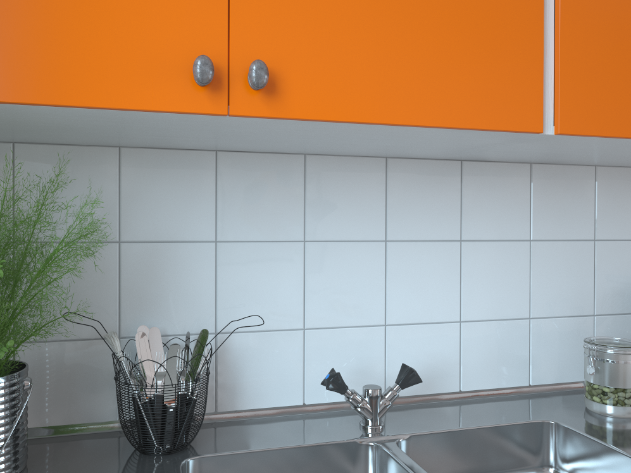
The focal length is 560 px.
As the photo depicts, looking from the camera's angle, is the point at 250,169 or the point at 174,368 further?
the point at 250,169

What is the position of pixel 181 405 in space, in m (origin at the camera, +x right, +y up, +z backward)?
(-0.24, -0.31, -1.01)

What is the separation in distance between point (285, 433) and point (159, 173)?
56 cm

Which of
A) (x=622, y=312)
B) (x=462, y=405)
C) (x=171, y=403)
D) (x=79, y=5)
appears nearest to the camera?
(x=79, y=5)

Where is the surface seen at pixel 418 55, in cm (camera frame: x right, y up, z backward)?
(16, 28, -86)

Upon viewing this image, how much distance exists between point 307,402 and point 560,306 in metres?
0.66

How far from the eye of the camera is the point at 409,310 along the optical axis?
1260 mm

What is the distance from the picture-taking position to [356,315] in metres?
1.22

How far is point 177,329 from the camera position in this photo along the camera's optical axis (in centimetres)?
111

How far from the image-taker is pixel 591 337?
1272 millimetres

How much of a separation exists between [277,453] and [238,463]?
0.07m

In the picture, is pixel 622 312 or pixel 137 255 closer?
pixel 137 255

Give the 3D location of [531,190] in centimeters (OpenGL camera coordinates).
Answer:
(51, 11, -135)

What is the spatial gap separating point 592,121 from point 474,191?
14.7 inches

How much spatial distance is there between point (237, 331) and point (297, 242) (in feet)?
0.73

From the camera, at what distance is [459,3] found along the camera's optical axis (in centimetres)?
88

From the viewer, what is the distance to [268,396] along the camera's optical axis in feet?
3.84

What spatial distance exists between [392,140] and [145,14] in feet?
1.52

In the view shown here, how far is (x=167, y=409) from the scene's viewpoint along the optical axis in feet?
3.03

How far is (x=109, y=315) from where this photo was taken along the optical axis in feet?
3.52

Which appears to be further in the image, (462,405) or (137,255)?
(462,405)

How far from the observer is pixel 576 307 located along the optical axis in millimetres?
1393

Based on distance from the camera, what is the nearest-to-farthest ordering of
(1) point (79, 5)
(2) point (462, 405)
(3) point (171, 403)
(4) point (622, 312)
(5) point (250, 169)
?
(1) point (79, 5)
(3) point (171, 403)
(5) point (250, 169)
(2) point (462, 405)
(4) point (622, 312)
